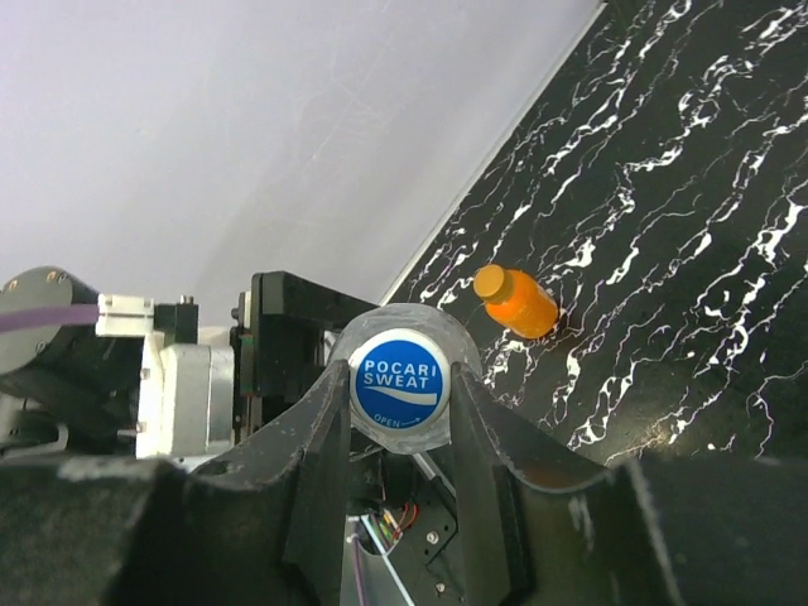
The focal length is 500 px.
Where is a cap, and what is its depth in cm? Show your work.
Position in the image: (493, 280)
Endpoints: (474, 282), (511, 282)
Apparent span = 511 - 474 = 37 px
Real span ≈ 4.1 cm
Depth = focal length · real span / apparent span = 500 · 4.1 / 37 = 55.4 cm
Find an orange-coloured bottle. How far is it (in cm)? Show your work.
Position in the image: (514, 297)
Endpoints: (494, 320), (535, 280)
Apparent span = √((535 - 494)² + (320 - 280)²) = 57 px
Real span ≈ 6.4 cm
Depth = focal length · real span / apparent span = 500 · 6.4 / 57 = 56.1 cm
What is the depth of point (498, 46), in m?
0.742
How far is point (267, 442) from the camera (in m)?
0.084
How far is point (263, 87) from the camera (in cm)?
61.2
